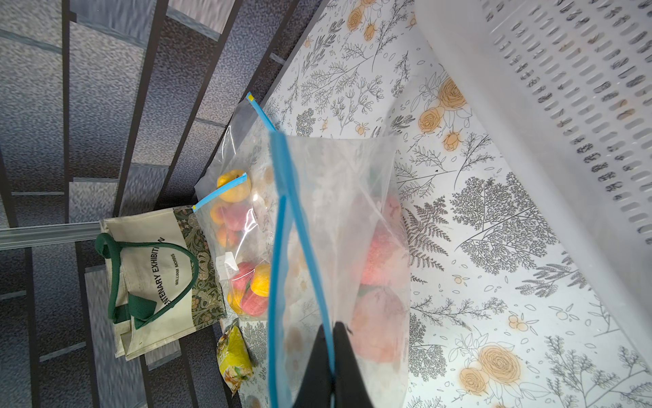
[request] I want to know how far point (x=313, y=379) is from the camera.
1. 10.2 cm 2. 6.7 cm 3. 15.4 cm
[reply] 2. 6.7 cm
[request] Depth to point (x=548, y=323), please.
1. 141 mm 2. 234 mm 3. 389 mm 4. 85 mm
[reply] 2. 234 mm
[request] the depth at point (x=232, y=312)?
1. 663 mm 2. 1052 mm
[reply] 1. 663 mm
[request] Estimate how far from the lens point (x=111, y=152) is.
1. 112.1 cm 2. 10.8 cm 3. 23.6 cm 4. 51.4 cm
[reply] 4. 51.4 cm
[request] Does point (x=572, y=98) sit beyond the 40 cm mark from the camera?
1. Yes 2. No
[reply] 2. No
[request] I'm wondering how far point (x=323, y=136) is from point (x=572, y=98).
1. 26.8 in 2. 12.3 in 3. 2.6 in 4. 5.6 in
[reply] 2. 12.3 in
